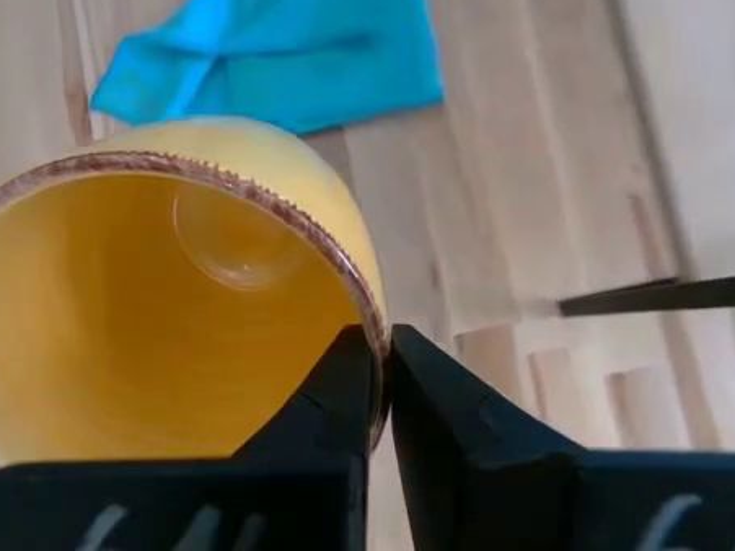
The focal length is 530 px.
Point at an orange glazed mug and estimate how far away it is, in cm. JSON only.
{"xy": [154, 279], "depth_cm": 14.1}
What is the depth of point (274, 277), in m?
0.146
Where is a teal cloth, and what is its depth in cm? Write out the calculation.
Location: (295, 46)
Endpoints: (118, 48), (434, 48)
Span in the image = 434 - 118 = 316 px
True span ≈ 22.0 cm
Distance from the camera = focal length · true span / span in the image = 530 · 22.0 / 316 = 36.9 cm
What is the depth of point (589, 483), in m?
0.035
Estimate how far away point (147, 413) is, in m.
0.126
